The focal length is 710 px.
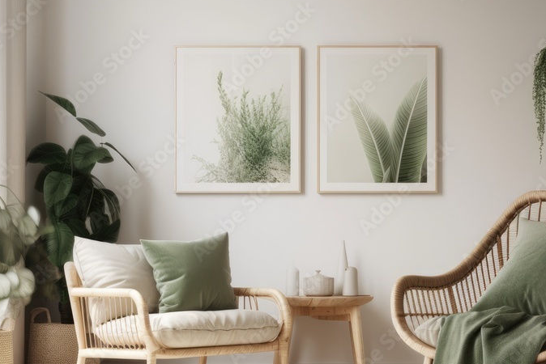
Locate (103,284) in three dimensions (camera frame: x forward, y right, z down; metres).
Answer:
(3.51, -0.83, 0.50)

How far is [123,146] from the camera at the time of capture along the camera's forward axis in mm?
4467

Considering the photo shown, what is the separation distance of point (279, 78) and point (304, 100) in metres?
0.20

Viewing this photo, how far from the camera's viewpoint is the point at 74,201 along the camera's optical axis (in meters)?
4.07

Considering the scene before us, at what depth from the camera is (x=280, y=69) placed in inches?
174

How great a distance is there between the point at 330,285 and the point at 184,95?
149cm

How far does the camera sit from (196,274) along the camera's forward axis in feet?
11.6

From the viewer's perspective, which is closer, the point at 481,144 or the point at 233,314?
the point at 233,314

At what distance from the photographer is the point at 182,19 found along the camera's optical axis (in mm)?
4498

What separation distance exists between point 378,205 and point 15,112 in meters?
2.15

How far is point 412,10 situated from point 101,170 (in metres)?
2.16

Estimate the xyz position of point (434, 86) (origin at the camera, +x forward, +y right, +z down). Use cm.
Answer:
(435, 99, -58)

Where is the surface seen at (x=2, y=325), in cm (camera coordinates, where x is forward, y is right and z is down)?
(349, -130, 70)

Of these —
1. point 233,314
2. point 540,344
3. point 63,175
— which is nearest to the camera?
point 540,344

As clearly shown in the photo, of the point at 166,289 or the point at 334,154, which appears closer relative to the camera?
the point at 166,289

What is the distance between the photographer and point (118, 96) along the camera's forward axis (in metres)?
4.49

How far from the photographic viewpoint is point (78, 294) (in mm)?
3400

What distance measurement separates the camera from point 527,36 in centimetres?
436

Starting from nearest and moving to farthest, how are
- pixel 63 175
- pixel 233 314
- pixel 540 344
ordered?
pixel 540 344 → pixel 233 314 → pixel 63 175

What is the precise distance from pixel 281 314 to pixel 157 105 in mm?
1683

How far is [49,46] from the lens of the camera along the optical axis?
451cm

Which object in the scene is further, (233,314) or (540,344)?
(233,314)

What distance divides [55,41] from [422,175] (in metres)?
2.41
